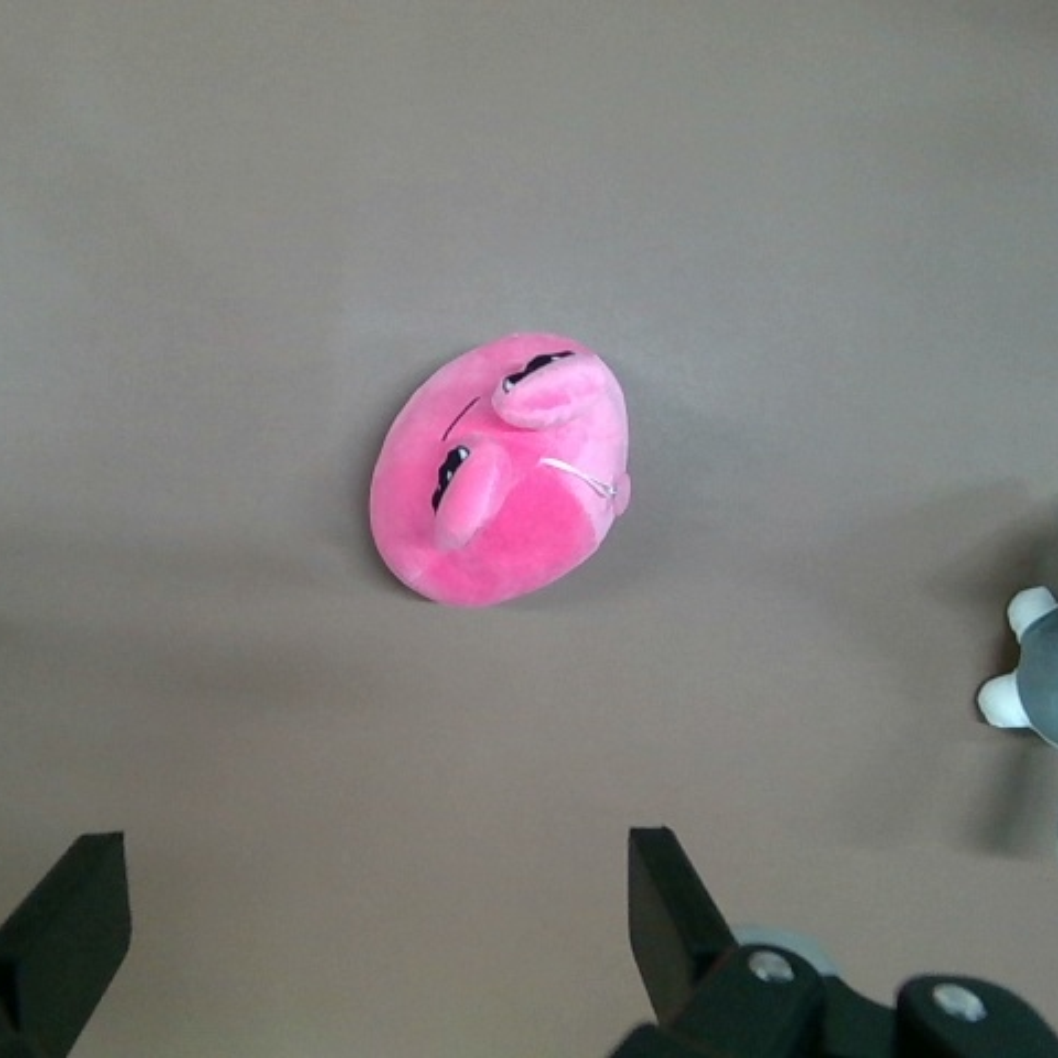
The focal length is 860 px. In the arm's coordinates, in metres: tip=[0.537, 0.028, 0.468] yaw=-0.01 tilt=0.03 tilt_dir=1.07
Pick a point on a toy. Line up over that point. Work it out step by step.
Toy: pixel (501, 483)
Spot straight below the gripper: (404, 570)
Offset right in the image ≈ 0.053 m
Offset up in the image ≈ 0.058 m
Image right, in the arm's axes = (cos(yaw), sin(yaw)) = (cos(-0.01), sin(-0.01)) = (1.000, -0.010)
Image up, in the arm's axes = (-sin(yaw), cos(yaw)) = (0.010, 1.000)
Move = offset right · image right + offset up · image up = 0.053 · (1.000, -0.010) + 0.058 · (0.010, 1.000) = (0.054, 0.057) m
Target = tip + move = (0.537, 0.028) + (0.054, 0.057) = (0.591, 0.085) m
Distance to move = √(0.054² + 0.057²) = 0.079 m
Lined up already (within 0.02 m)? 0.079 ≥ 0.02, so no
